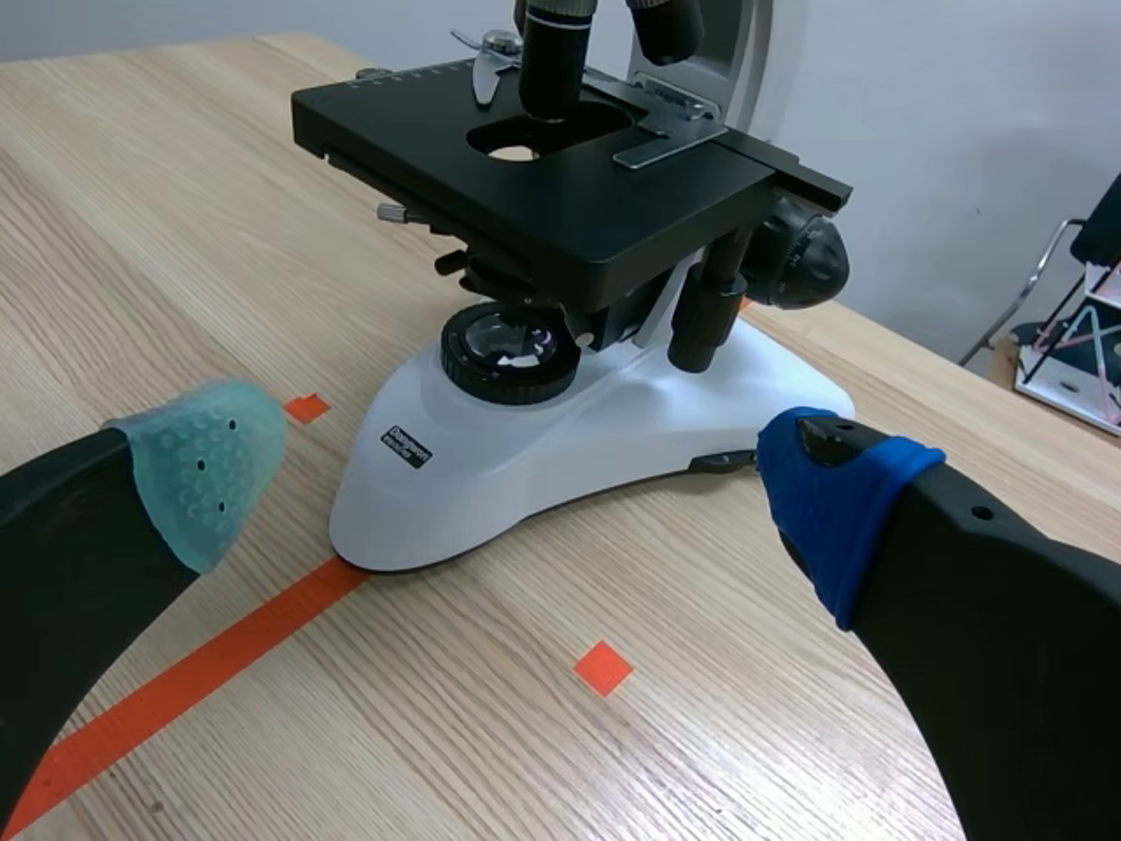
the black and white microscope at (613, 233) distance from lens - 7.9 inches.
